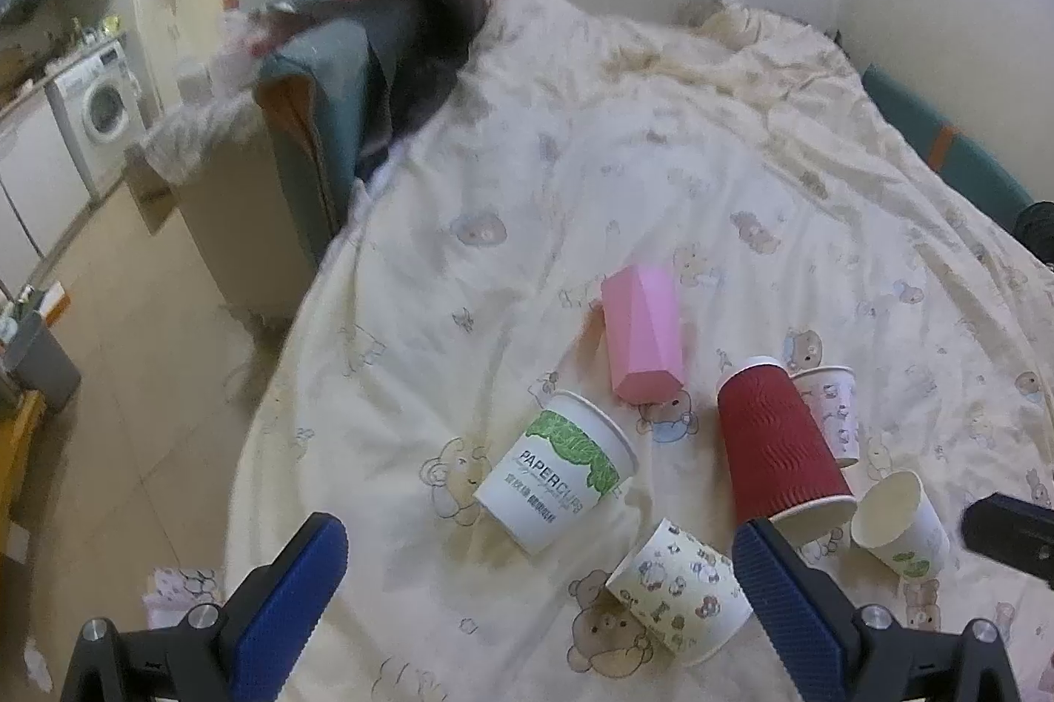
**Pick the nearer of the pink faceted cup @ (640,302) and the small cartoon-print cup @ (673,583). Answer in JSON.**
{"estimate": "small cartoon-print cup"}

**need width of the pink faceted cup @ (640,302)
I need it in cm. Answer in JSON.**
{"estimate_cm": 5.7}

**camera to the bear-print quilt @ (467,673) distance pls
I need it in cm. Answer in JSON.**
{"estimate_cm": 22.5}

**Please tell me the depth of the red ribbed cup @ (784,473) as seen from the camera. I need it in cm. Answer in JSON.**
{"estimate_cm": 24.9}

